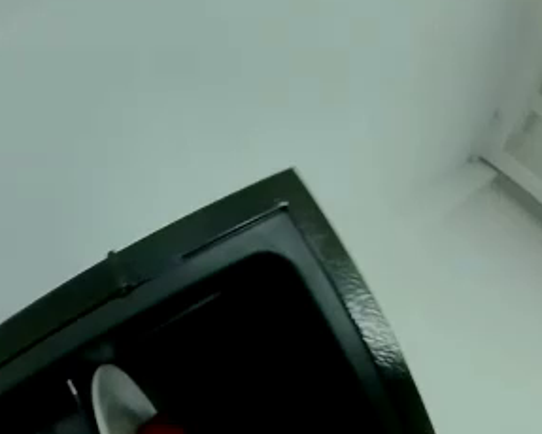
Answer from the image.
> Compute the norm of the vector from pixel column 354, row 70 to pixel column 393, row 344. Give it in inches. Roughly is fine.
Straight line: 29 in.
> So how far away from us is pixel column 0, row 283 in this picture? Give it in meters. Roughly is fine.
That's 0.39 m.
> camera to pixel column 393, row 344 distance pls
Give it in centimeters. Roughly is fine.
15 cm or so.
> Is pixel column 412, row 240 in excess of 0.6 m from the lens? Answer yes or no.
Yes
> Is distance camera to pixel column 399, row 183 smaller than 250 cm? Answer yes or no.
Yes
